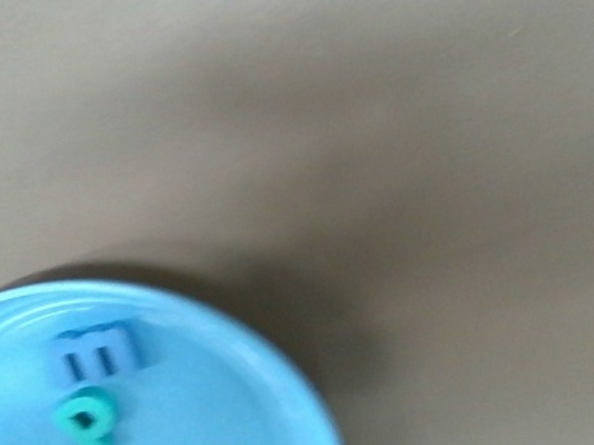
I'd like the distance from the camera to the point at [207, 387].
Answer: 23.5 cm
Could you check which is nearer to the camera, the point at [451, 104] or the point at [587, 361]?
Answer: the point at [451, 104]
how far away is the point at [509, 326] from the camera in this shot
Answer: 24.0 cm
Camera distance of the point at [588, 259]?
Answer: 23.2 cm
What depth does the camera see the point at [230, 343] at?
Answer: 21.9 cm
